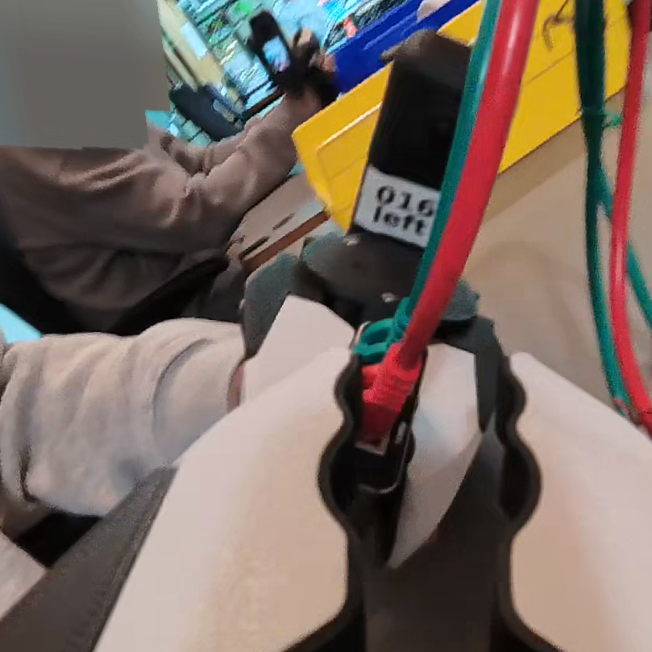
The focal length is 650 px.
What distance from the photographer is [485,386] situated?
8.63 inches

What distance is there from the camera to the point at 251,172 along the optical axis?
1.146 metres

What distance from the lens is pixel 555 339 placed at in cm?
30.9

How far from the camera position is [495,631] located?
7.3cm

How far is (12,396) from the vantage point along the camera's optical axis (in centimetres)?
42.4

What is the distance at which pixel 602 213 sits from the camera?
1.283 feet

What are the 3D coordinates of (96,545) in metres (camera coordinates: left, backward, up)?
(0.028, -0.085, -0.028)

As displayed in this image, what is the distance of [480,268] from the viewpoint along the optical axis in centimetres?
43.1

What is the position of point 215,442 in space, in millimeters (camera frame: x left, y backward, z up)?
(16, -102, -19)

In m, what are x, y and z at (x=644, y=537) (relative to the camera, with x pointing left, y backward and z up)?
(-0.041, -0.076, -0.027)

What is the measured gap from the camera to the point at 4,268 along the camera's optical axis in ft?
4.119

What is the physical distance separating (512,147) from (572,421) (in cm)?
49.1

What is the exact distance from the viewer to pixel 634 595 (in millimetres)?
68
